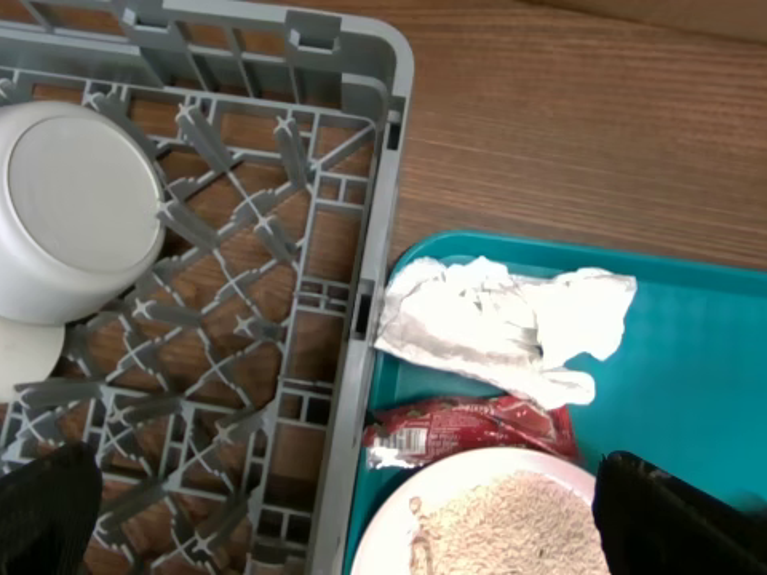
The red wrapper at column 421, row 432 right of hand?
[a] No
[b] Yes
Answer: b
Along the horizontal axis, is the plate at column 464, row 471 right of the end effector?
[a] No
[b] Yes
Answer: b
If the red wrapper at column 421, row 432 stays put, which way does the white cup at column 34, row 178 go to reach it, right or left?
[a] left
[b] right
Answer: b
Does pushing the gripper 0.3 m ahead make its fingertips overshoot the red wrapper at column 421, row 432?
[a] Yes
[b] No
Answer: a
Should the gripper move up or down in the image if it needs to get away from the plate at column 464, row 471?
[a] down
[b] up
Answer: b
